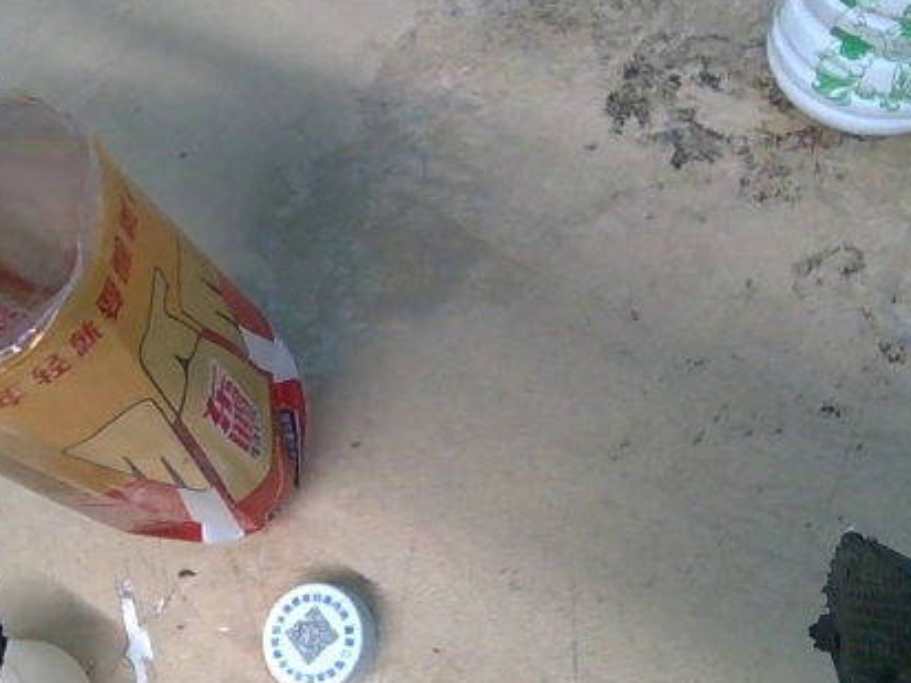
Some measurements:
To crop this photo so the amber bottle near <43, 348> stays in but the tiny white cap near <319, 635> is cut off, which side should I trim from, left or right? Right
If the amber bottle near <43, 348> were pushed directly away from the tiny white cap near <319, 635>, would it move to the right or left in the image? Left
